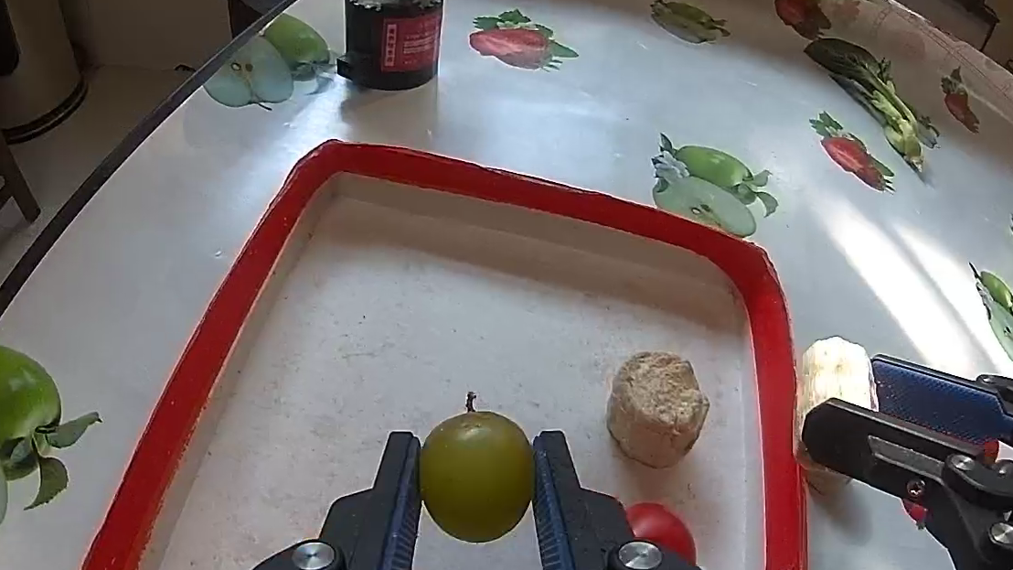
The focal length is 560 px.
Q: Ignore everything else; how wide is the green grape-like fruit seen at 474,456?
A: 0.027 m
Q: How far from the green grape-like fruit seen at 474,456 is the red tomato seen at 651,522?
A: 0.072 m
